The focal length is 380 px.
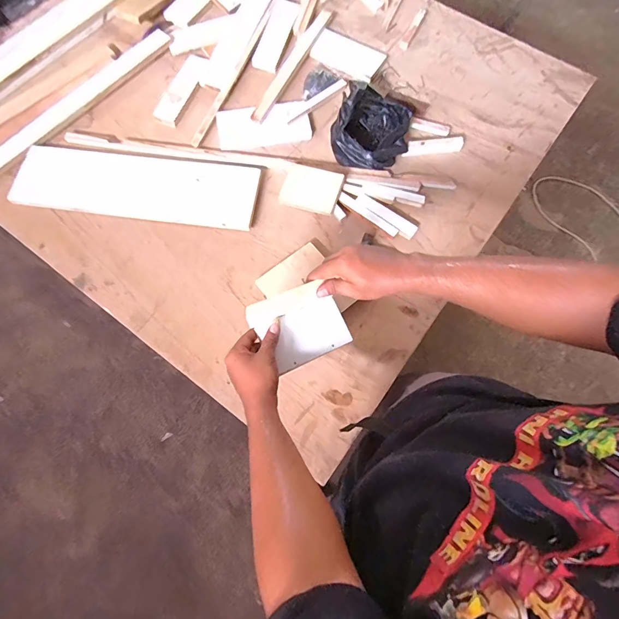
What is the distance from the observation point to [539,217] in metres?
1.599

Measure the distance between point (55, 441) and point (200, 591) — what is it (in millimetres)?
678

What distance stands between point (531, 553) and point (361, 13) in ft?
3.950

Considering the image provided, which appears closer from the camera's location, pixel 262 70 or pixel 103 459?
pixel 262 70

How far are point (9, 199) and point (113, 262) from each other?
0.273m

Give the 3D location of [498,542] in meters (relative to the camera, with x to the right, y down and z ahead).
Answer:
(0.142, 0.175, 0.285)

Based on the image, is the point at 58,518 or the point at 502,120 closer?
the point at 502,120

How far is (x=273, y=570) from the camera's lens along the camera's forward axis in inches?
14.03

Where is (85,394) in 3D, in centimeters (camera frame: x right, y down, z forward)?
(-78.6, 29.9, 133.7)

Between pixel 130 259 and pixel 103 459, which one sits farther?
pixel 103 459

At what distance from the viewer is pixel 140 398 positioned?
4.440ft

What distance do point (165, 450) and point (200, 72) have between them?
117.2cm

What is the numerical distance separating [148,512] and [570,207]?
6.572 ft

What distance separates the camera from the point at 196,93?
918 millimetres

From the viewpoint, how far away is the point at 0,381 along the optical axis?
4.427ft

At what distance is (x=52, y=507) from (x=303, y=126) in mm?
1370

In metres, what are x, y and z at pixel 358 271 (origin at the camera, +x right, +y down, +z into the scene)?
(0.066, -0.051, 0.512)

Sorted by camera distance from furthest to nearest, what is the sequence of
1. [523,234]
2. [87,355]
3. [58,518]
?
1. [523,234]
2. [87,355]
3. [58,518]

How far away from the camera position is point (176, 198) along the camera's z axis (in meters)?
0.831

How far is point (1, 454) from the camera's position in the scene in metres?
1.250

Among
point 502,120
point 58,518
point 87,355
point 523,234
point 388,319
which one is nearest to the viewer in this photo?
point 388,319

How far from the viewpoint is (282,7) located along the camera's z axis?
97.0 centimetres

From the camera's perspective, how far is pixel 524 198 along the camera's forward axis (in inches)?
63.44
